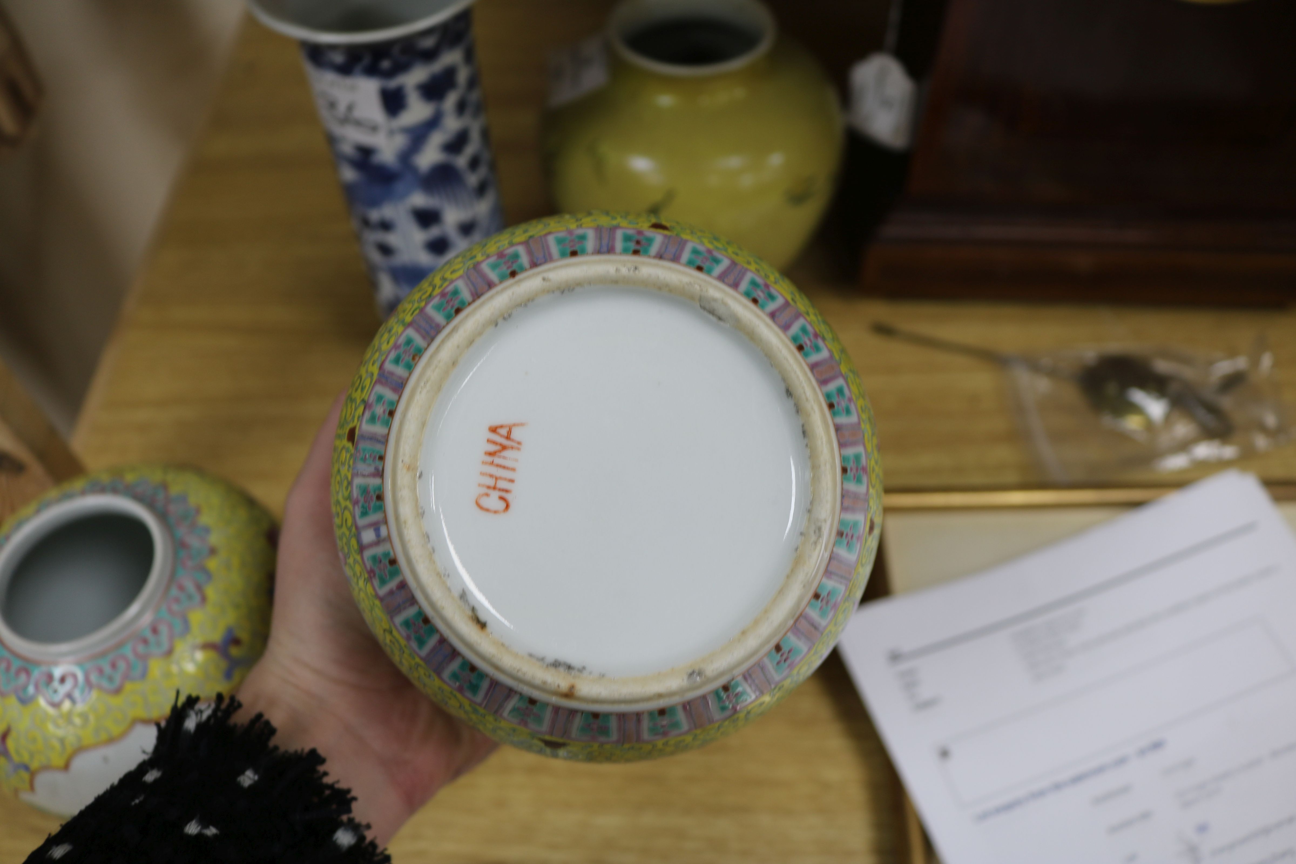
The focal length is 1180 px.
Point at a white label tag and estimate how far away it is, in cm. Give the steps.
Location: (883, 101)
Endpoints: (872, 53), (894, 149)
Apparent size = sqrt((894 - 872)^2 + (149 - 53)^2) = 98 px
Actual size ≈ 4.1 cm
Distance = focal length * actual size / apparent size = 1180 * 4.1 / 98 = 49.4 cm
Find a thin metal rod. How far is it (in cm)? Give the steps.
Location: (948, 345)
Endpoints: (874, 327), (1028, 364)
Apparent size = sqrt((1028 - 874)^2 + (364 - 327)^2) = 158 px
Actual size ≈ 7.3 cm
Distance = focal length * actual size / apparent size = 1180 * 7.3 / 158 = 54.5 cm
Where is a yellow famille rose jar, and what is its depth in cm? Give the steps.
Location: (606, 489)
Endpoints: (384, 325), (827, 652)
Apparent size = sqrt((827 - 384)^2 + (652 - 325)^2) = 551 px
Actual size ≈ 14.7 cm
Distance = focal length * actual size / apparent size = 1180 * 14.7 / 551 = 31.5 cm
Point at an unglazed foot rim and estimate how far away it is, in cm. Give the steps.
Location: (532, 667)
Endpoints: (481, 298), (734, 675)
Apparent size = sqrt((734 - 481)^2 + (675 - 298)^2) = 454 px
Actual size ≈ 11.9 cm
Distance = focal length * actual size / apparent size = 1180 * 11.9 / 454 = 30.9 cm
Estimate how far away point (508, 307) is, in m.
0.322
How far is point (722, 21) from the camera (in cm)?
49.1
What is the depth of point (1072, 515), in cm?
47.3
